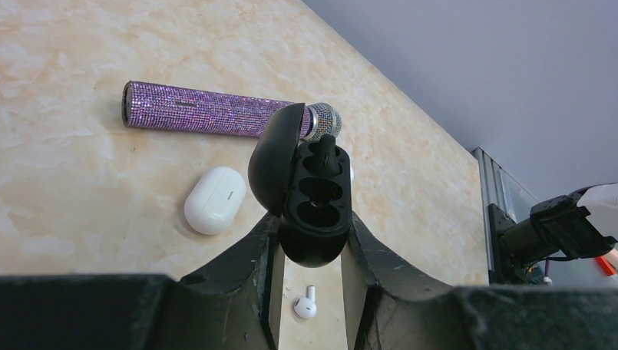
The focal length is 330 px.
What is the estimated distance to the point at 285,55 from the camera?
513mm

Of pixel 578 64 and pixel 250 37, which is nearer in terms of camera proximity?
pixel 250 37

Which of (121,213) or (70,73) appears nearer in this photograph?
(121,213)

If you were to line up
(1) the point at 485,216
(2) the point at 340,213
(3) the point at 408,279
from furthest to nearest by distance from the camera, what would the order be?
1. (1) the point at 485,216
2. (2) the point at 340,213
3. (3) the point at 408,279

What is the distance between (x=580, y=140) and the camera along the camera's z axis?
707 millimetres

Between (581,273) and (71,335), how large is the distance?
2.976ft

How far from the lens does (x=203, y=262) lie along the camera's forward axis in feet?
0.827

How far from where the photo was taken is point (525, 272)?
0.517 metres

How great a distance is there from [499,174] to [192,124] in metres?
0.718

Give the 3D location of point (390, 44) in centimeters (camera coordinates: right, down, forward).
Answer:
(18.2, -29.1, 73.8)

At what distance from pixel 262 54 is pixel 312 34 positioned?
0.186m

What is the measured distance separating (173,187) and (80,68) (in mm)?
137

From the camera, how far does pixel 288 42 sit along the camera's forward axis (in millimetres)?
546

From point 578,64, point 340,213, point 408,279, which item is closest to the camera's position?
point 408,279

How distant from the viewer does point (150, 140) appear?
11.34 inches

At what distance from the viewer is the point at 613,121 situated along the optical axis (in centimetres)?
66.8

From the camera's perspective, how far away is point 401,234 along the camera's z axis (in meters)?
0.415

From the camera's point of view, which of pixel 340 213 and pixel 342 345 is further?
pixel 342 345

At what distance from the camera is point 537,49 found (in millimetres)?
649

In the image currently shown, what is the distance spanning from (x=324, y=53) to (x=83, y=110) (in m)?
0.429

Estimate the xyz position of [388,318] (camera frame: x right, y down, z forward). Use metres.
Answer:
(0.017, 0.030, 0.069)

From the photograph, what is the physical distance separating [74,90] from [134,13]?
0.151 metres

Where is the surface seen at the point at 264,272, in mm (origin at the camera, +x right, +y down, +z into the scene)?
(-14, 30, 101)
